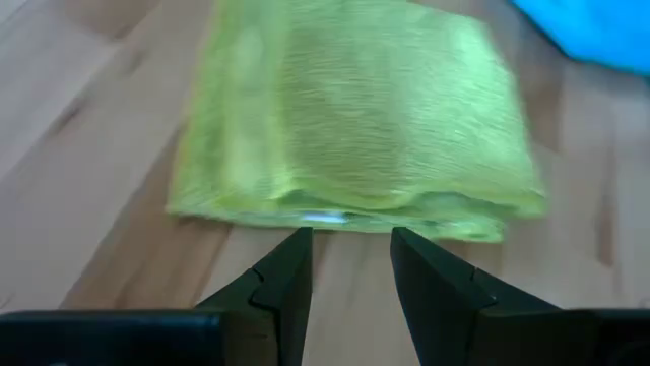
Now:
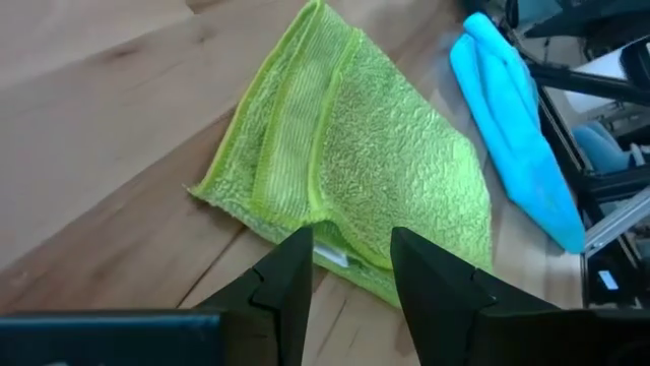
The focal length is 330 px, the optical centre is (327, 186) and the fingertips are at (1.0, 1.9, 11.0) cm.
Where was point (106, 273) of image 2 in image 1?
[125, 300]
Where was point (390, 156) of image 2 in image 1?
[371, 85]
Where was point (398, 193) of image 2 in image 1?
[392, 121]
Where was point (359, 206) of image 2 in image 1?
[341, 157]
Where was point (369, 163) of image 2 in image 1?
[345, 105]
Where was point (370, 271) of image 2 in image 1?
[377, 217]
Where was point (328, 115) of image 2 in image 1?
[282, 76]
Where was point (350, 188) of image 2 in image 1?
[326, 142]
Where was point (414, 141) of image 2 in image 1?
[400, 54]
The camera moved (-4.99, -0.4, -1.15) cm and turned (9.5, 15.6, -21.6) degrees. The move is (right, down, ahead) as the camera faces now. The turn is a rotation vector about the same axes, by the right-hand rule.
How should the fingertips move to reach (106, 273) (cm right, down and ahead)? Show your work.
Match in image 1: (125, 300)
Lens distortion: small
Without the rotation = (125, 300) rotated by (-9.5, -15.6, 21.6) degrees = (-102, 271)
Parallax in x = -102 - 106 = -208 px
Pixels from centre = -102 - 327 = -429 px
Depth = (focal length × move right - pixels from centre × move ahead) / parallax = (330 × (-4.99) - (-429) × (-1.15)) / (-208) = (-1646.7 - 493.35) / (-208) = -2140.05 / (-208) = 10.3 cm
Right of the camera = (x - centre x) × depth / focal length = (106 - 327) × 10.3 / 330 = -6.9 cm
Down from the camera = (y - centre y) × depth / focal length = (273 - 186) × 10.3 / 330 = 2.7 cm
From the fingertips = (right, down, depth) - fingertips = (-6.9, 2.7, 10.3) - (1.0, 1.9, 11.0) = (-7.9, 0.8, -0.7) cm
Between the fingers? no
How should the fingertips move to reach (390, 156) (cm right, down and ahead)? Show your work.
Match in image 1: (371, 85)
Lens distortion: small
Without the rotation = (371, 85) rotated by (-9.5, -15.6, 21.6) degrees = (305, 148)
Parallax in x = 305 - 390 = -85 px
Pixels from centre = 305 - 327 = -22 px
Depth = (focal length × move right - pixels from centre × move ahead) / parallax = (330 × (-4.99) - (-22) × (-1.15)) / (-85) = (-1646.7 - 25.3) / (-85) = -1672 / (-85) = 19.7 cm
Right of the camera = (x - centre x) × depth / focal length = (390 - 327) × 19.7 / 330 = 3.8 cm
Down from the camera = (y - centre y) × depth / focal length = (156 - 186) × 19.7 / 330 = -1.8 cm
From the fingertips = (right, down, depth) - fingertips = (3.8, -1.8, 19.7) - (1.0, 1.9, 11.0) = (2.8, -3.7, 8.7) cm
Between the fingers? no
